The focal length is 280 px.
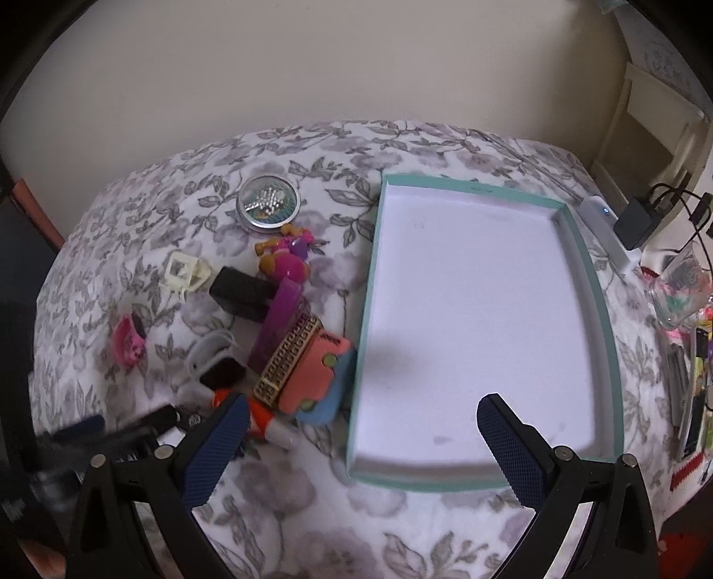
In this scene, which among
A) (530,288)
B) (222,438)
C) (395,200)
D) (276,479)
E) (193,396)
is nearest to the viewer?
(222,438)

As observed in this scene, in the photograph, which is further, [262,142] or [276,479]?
[262,142]

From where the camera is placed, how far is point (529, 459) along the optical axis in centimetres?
6.2

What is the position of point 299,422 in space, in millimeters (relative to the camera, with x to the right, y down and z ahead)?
(-47, 83, 194)

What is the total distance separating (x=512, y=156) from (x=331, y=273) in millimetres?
358

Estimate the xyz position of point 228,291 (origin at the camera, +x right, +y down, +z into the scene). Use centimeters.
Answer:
(-11.0, -1.9, 20.9)

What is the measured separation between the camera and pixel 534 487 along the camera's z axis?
0.056 m

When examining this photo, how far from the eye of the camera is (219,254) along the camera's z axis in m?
0.282

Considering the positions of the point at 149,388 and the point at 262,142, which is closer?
the point at 149,388

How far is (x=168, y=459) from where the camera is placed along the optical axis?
0.056 metres

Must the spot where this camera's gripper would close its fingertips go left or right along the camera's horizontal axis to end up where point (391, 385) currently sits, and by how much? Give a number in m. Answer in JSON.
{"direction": "right", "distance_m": 0.021}

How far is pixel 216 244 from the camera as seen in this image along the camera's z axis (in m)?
0.290

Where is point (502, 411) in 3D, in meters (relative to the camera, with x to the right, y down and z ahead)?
(0.051, 0.035, 0.085)

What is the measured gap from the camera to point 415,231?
0.882 feet

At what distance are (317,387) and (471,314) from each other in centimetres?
14.0

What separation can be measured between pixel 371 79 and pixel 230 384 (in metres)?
0.501

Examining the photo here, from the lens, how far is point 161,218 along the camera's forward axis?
1.110ft

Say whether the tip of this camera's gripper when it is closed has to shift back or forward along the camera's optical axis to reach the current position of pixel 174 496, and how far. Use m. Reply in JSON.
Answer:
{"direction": "back", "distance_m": 0.085}

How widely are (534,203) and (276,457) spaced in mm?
373

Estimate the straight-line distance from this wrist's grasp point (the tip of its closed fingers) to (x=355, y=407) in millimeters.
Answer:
47

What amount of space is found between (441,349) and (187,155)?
0.637 m

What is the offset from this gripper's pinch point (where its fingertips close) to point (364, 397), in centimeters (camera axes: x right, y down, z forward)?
(0.1, 2.6, 7.0)

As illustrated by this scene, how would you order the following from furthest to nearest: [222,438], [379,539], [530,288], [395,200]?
[395,200] > [530,288] > [379,539] > [222,438]

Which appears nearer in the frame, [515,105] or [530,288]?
[530,288]

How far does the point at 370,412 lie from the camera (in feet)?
0.634

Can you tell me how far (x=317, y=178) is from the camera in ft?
1.066

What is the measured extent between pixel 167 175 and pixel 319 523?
635 mm
